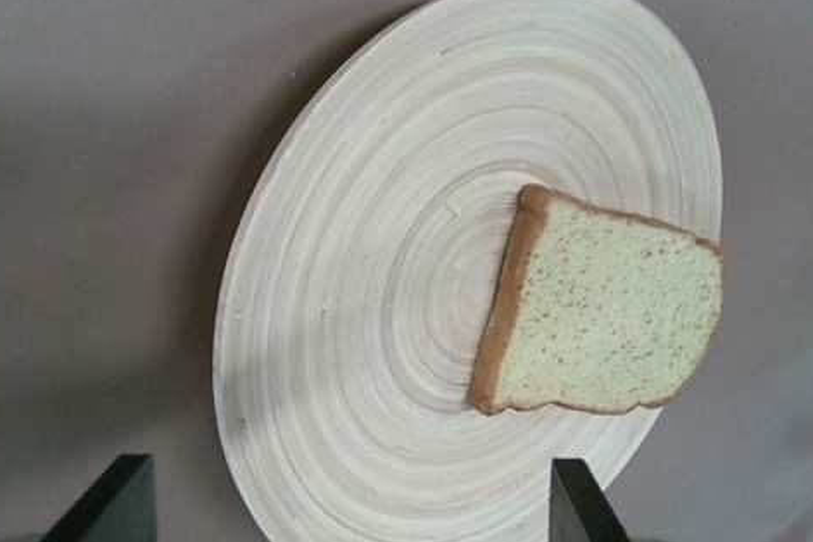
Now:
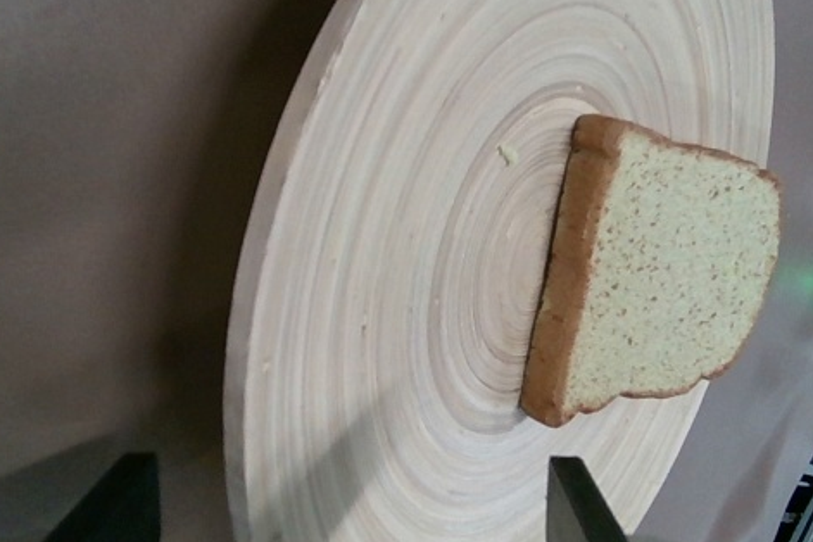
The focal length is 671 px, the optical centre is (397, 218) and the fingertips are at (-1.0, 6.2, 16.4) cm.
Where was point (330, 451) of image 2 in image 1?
[289, 381]
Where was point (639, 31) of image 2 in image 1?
[580, 125]
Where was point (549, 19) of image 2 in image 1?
[489, 117]
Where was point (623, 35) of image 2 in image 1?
[565, 127]
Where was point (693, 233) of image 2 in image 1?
[624, 283]
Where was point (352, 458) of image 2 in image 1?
[308, 393]
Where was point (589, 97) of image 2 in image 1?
[534, 171]
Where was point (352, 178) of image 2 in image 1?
[310, 216]
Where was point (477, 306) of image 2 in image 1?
[426, 314]
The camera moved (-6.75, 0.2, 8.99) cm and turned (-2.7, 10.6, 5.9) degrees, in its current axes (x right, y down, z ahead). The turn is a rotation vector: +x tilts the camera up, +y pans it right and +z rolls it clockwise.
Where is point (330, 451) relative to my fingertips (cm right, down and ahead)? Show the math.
In image 1: (289, 381)
Lens distortion: small
Without the rotation = (289, 381) rotated by (2.7, -10.6, -5.9) degrees = (175, 372)
Shift in x = 175 - 330 = -155 px
Pixels from centre = 175 - 397 = -222 px
Depth = (focal length * move right - pixels from centre * move ahead) / shift = (671 * (-6.75) - (-222) * 8.99) / (-155) = (-4529.25 - (-1995.78)) / (-155) = -2533.47 / (-155) = 16.3 cm
Right of the camera = (x - centre x) * depth / focal length = (330 - 397) * 16.3 / 671 = -1.6 cm
Down from the camera = (y - centre y) * depth / focal length = (451 - 218) * 16.3 / 671 = 5.7 cm
Offset = (right, down, depth) - fingertips = (-1.6, 5.7, 16.3) - (-1.0, 6.2, 16.4) = (-0.6, -0.5, -0.1) cm
Between the fingers? yes
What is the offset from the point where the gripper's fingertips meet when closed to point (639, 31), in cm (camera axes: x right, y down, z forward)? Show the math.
In image 1: (580, 125)
Lens distortion: small
Without the rotation = (580, 125) rotated by (2.7, -10.6, -5.9) degrees = (441, 84)
Shift in x = 441 - 639 = -198 px
Pixels from centre = 441 - 397 = 44 px
Depth = (focal length * move right - pixels from centre * move ahead) / shift = (671 * (-6.75) - 44 * 8.99) / (-198) = (-4529.25 - 395.56) / (-198) = -4924.81 / (-198) = 24.9 cm
Right of the camera = (x - centre x) * depth / focal length = (639 - 397) * 24.9 / 671 = 9.0 cm
Down from the camera = (y - centre y) * depth / focal length = (31 - 218) * 24.9 / 671 = -6.9 cm
Offset = (right, down, depth) - fingertips = (9.0, -6.9, 24.9) - (-1.0, 6.2, 16.4) = (10.0, -13.1, 8.5) cm
Between the fingers? no
